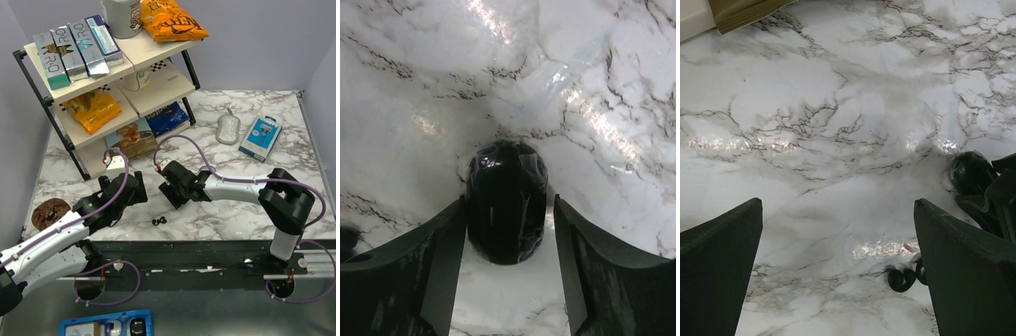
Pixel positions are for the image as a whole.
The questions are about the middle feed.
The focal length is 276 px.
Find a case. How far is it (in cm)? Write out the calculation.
Position in the image: (506, 227)
Opposite edges: (502, 265), (509, 140)
Size in the image = sqrt((509 - 502)^2 + (265 - 140)^2) = 125 px
Physical size ≈ 6.2 cm
Distance from the camera = focal length * physical size / size in the image = 276 * 6.2 / 125 = 13.7 cm
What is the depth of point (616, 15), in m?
0.126
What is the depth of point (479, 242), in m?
0.135
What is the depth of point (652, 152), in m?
0.149
